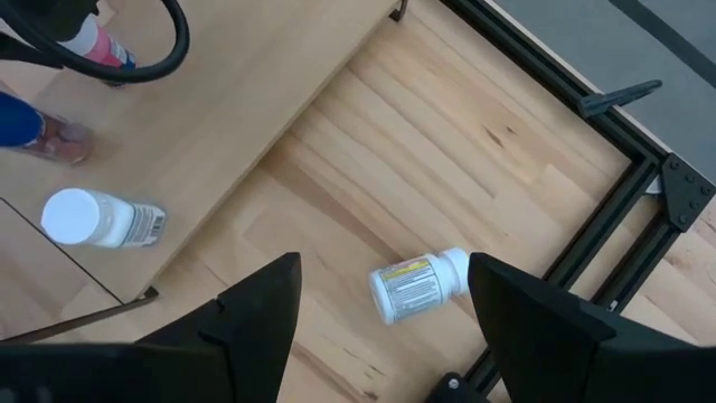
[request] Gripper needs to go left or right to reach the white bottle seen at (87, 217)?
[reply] The white bottle seen at (87, 217)? left.
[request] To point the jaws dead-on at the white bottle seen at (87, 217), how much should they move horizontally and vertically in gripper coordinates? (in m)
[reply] Move the gripper 0.195 metres left and 0.040 metres down.
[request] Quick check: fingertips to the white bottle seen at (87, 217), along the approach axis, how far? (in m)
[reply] Roughly 0.134 metres ahead of the tips.
